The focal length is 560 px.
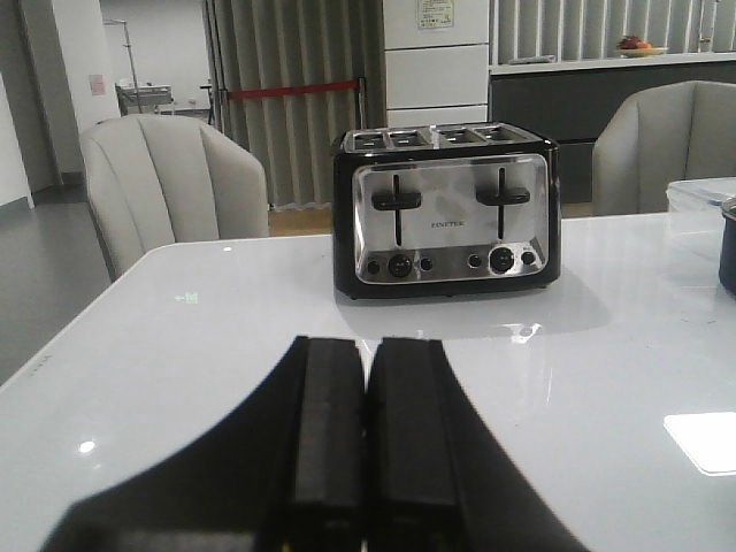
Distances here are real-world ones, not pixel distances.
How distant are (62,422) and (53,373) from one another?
0.326 ft

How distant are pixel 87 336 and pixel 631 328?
0.58m

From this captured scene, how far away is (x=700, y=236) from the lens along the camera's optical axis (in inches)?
31.14

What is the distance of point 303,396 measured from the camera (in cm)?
9.4

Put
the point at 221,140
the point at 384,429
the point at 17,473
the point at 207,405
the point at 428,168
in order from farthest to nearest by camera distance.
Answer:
the point at 221,140 > the point at 428,168 > the point at 207,405 > the point at 17,473 > the point at 384,429

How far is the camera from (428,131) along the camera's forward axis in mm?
775

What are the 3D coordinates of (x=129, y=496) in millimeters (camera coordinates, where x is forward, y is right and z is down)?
(63, -26, 27)

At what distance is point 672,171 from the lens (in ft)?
5.49

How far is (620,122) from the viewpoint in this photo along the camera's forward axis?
1666mm

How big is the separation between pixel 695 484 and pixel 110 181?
1.38 metres

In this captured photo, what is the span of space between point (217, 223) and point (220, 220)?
1.4 cm

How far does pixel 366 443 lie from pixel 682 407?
0.44 metres

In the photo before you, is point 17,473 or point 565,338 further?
point 565,338

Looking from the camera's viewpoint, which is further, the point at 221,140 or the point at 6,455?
the point at 221,140

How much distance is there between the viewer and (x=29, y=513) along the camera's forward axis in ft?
1.22

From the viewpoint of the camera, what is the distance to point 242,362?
0.55 meters

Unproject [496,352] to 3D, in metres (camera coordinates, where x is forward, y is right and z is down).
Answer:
(0.535, 0.120, 0.097)

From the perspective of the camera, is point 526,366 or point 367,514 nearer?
point 367,514

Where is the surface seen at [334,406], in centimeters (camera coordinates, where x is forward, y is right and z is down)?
(9.2, -0.6, 2.5)

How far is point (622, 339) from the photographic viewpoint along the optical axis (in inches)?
21.38

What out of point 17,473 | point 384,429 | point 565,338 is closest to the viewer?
point 384,429

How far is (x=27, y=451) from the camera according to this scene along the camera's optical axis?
1.435ft

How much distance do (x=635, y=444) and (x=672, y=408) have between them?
0.06 meters
